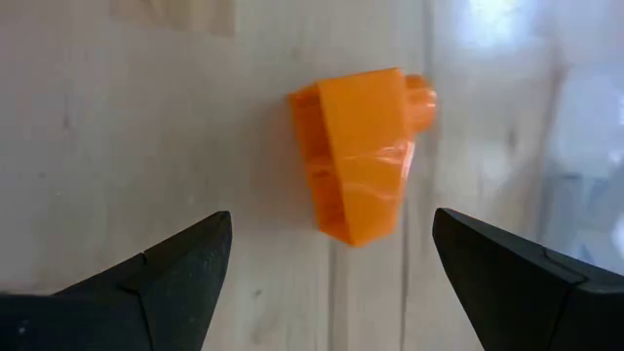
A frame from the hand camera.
Query: Can you tell how much farther the camera is from the spot at [399, 139] than from the spot at [525, 286] in m?
Result: approximately 0.057 m
Query: Depth reading at the spot at [537, 45] in m?
Result: approximately 0.215 m
Query: How far apart are the spot at [47, 258] and the spot at [399, 139] in real space, point to point in m?
Result: approximately 0.134 m
Query: camera to the spot at [47, 258] longer than camera to the spot at [466, 133]? Write 1 for yes and 0 for no.
Result: 0
Query: Who is nearer to the camera, the spot at [173, 120] or the spot at [530, 193]?
Result: the spot at [173, 120]
Query: Distance of the spot at [525, 286] relative to the spot at [173, 120] in m?
Result: approximately 0.123 m
Query: What's the distance between the spot at [530, 193] and the spot at [466, 133] in m?
Result: approximately 0.067 m
